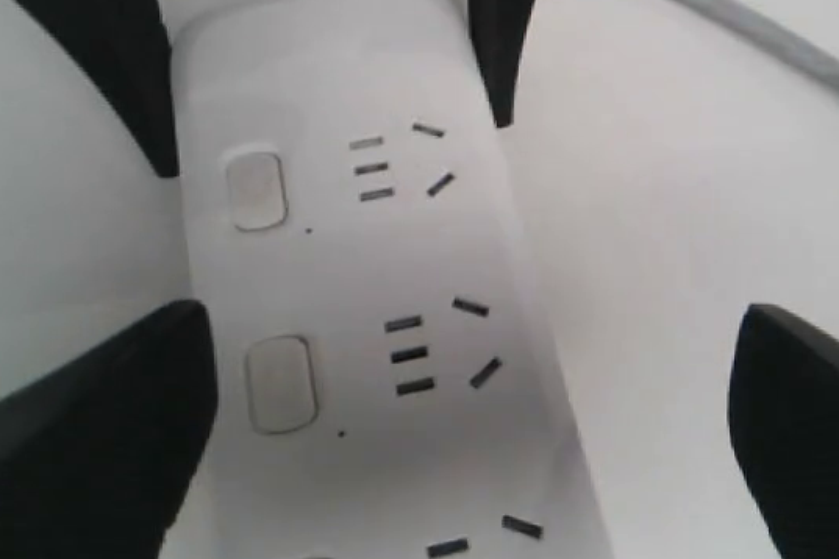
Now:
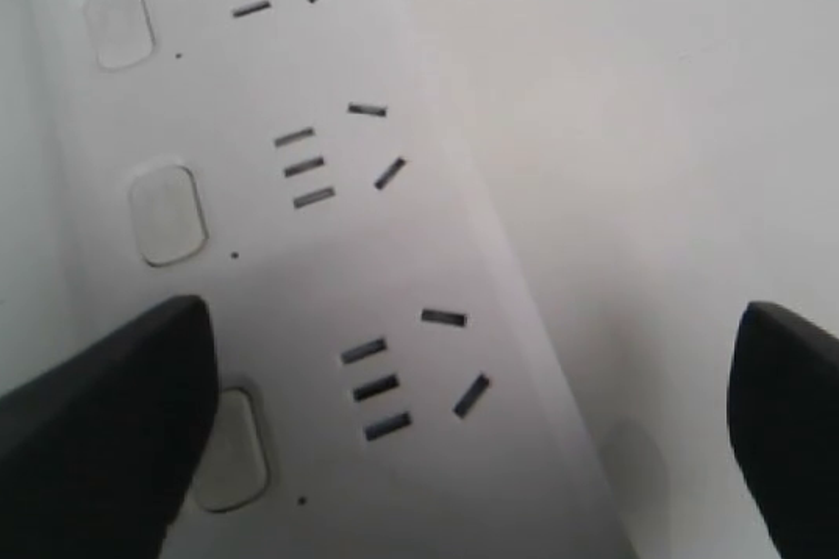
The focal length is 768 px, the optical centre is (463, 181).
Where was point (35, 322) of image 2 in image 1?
out of view
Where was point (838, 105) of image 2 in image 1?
out of view
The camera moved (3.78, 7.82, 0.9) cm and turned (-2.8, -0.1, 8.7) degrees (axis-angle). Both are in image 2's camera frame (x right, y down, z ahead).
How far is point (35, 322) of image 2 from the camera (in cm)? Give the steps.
Same point in image 1: out of view, so can't triangulate
Depth by eye ≈ 15.0 cm
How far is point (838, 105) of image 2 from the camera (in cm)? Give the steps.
Same point in image 1: out of view, so can't triangulate
Depth by eye ≈ 16.4 cm
